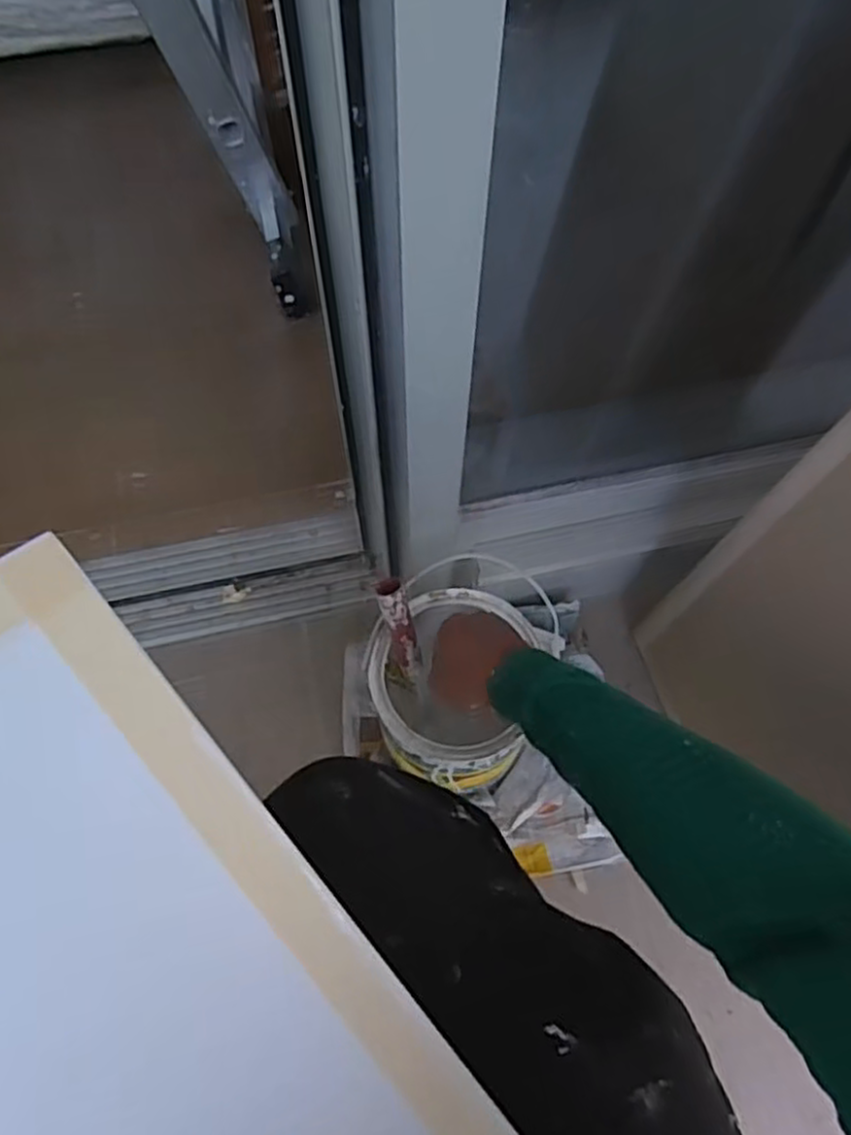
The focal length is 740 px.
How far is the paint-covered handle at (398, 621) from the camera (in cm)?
68.2
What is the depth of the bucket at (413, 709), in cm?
76.7
